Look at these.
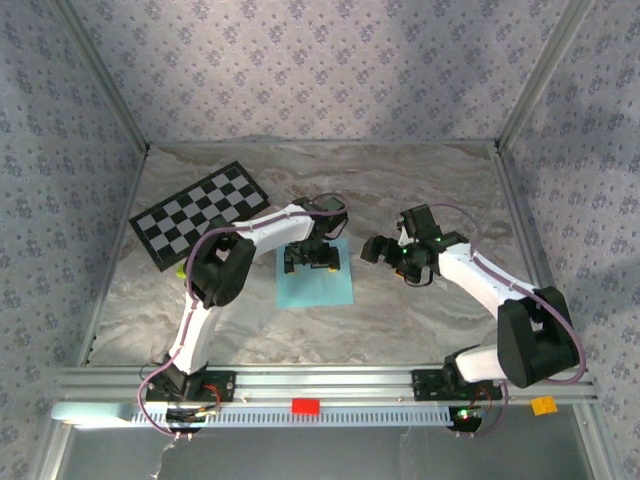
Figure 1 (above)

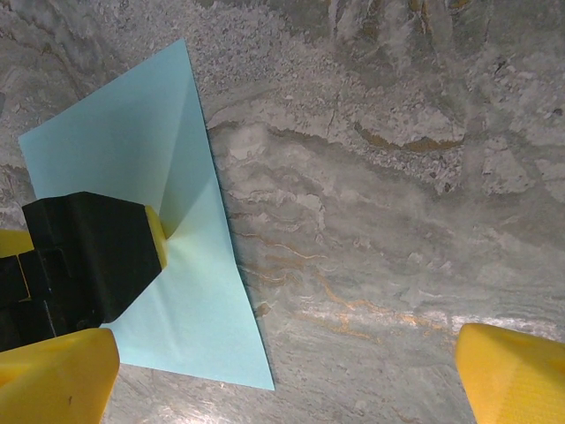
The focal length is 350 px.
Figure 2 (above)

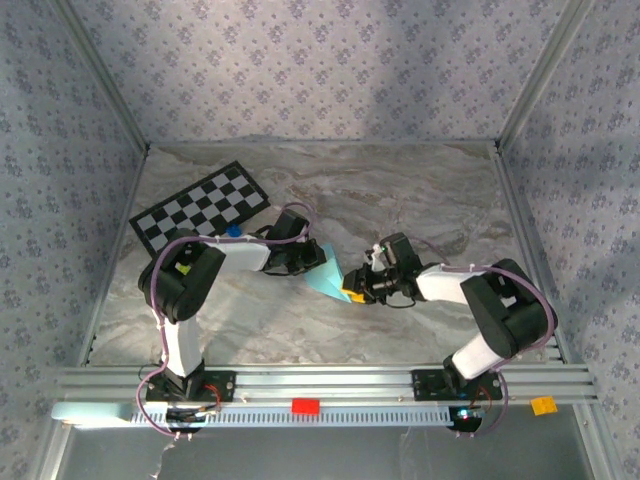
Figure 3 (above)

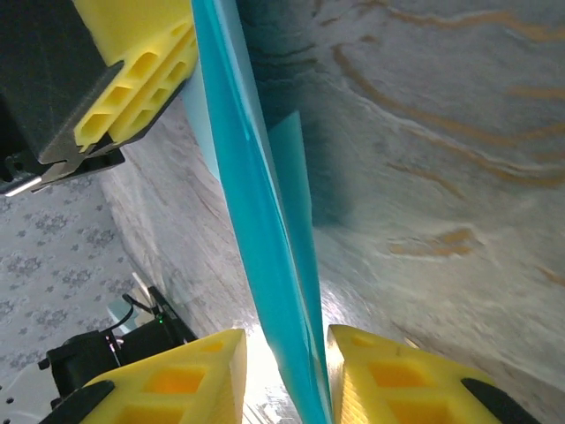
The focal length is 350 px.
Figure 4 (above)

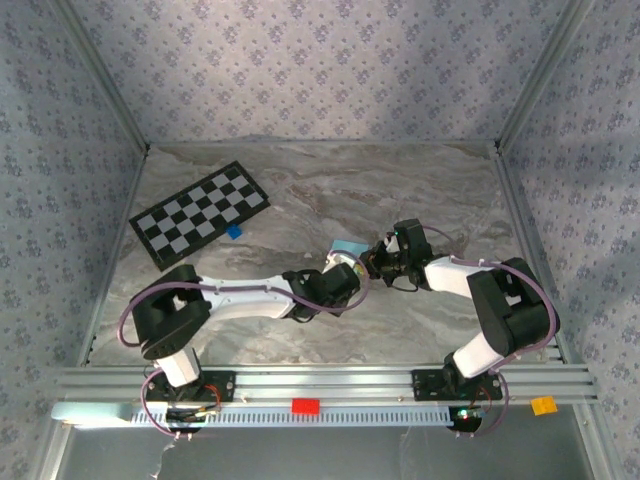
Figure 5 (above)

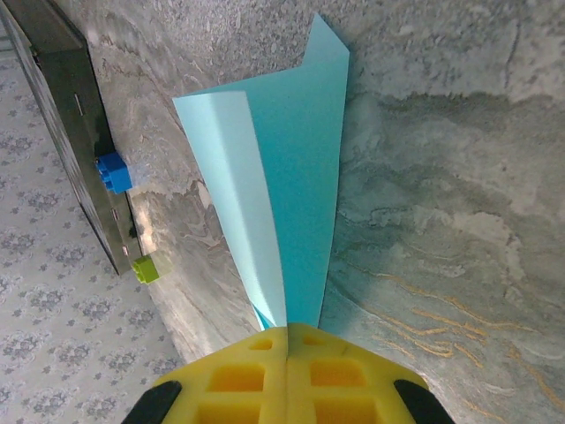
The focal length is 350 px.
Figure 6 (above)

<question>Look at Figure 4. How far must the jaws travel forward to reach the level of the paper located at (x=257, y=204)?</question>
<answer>Around 1.5 cm.</answer>
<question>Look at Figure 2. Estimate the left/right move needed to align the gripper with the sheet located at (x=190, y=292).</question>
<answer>Left: 5.9 cm.</answer>
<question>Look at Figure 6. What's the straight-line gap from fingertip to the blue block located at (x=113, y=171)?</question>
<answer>Around 33.5 cm.</answer>
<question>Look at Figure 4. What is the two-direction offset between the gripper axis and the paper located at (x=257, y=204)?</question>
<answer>Left: 0.8 cm; up: 3.4 cm.</answer>
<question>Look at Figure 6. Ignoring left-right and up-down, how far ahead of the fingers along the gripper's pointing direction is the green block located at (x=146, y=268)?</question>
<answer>Around 33.5 cm.</answer>
